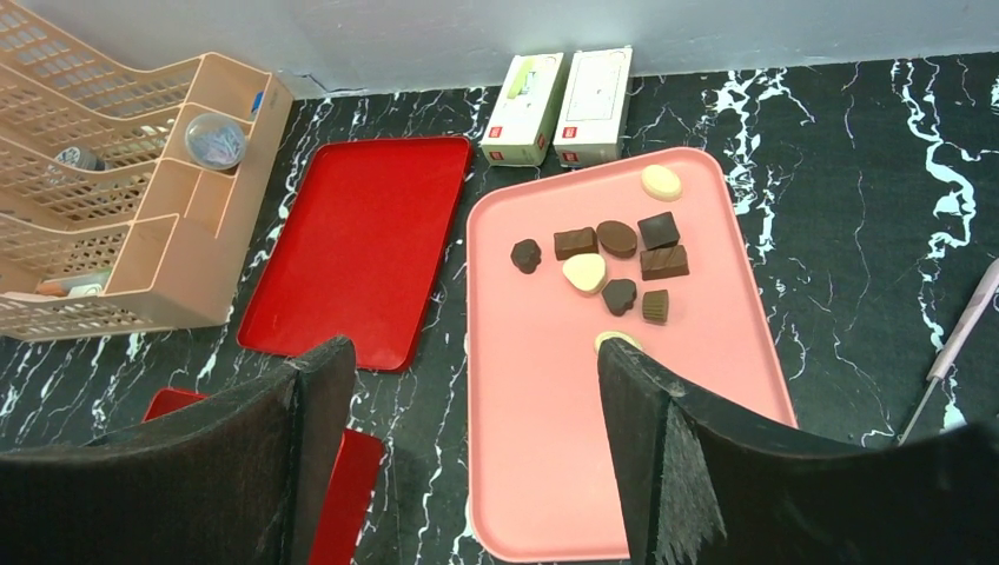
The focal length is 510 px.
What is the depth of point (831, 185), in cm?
38.8
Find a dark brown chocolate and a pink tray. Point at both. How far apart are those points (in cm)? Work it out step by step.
Dark brown chocolate: at (663, 261), depth ≈ 38.7 cm
Pink tray: at (542, 491), depth ≈ 35.9 cm
Gap in the image plane ≈ 18.8 cm
Depth gap = 38.7 - 35.9 = 2.8 cm
Distance = sqrt(gap in the image plane^2 + depth gap^2) = sqrt(18.8^2 + 2.8^2) = 19.0 cm
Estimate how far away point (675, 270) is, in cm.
38.7
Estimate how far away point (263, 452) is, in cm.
9.0
